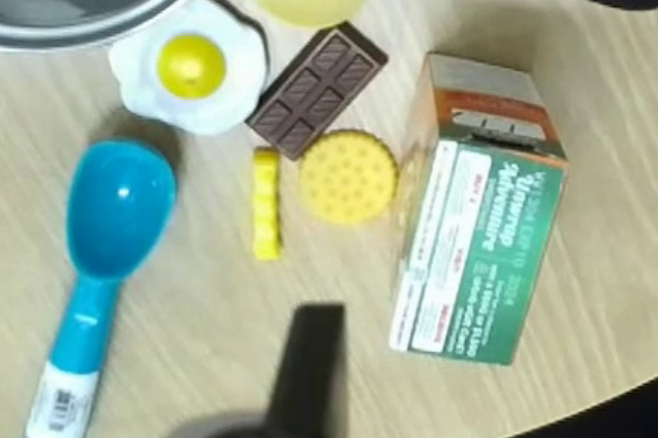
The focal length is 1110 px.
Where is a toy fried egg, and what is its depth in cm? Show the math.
Position in the image: (189, 64)
Edge pixels: (128, 111), (261, 35)
Span in pixels = sqrt((261 - 128)^2 + (111 - 35)^2) = 153 px
Actual span: about 7.0 cm
Distance from the camera = focal length * actual span / span in pixels = 1110 * 7.0 / 153 = 50.8 cm
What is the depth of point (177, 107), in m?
0.508
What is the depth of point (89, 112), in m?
0.514
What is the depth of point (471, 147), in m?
0.405
